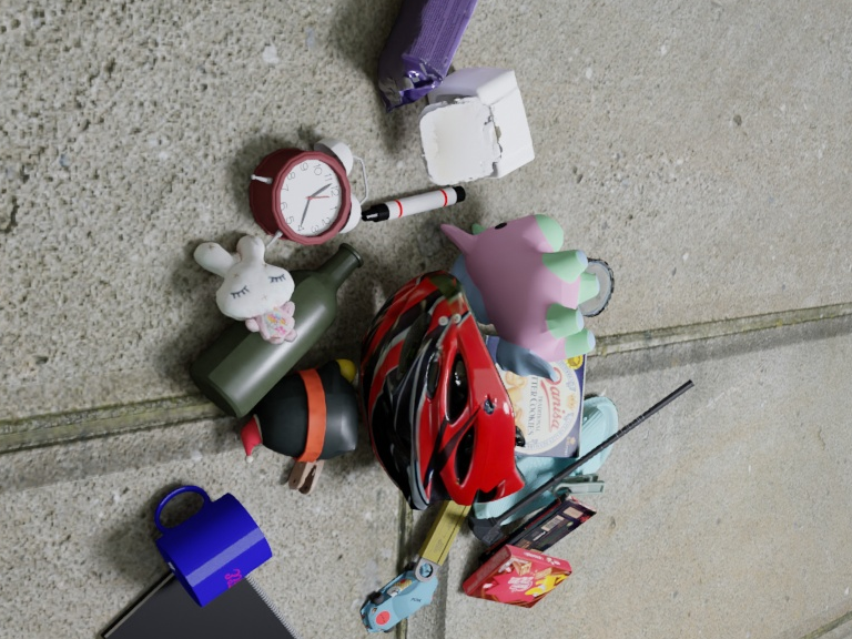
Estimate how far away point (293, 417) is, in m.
0.992
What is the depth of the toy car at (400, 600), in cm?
124.4
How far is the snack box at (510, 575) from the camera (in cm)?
134.8
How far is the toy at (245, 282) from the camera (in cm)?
96.5
